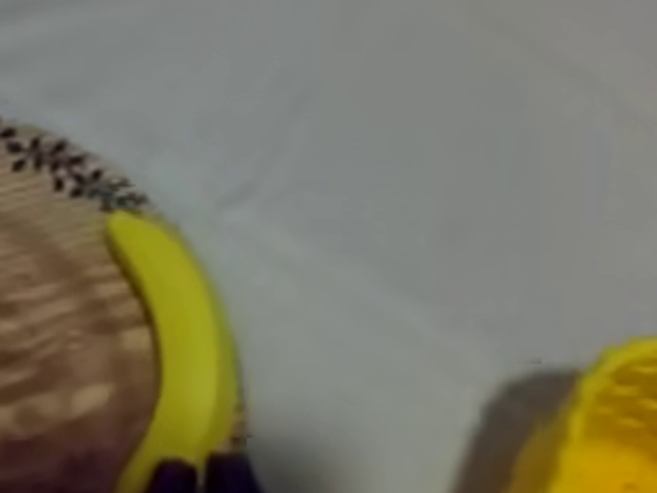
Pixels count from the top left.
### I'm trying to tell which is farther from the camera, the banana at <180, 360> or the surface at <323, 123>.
surface at <323, 123>

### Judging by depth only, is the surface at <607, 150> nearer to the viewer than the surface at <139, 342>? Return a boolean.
false

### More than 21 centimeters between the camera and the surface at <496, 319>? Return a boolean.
true

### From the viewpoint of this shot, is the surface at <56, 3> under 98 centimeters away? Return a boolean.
true

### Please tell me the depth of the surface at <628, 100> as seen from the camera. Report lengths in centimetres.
51.8

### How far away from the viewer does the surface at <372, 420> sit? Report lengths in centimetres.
39.8

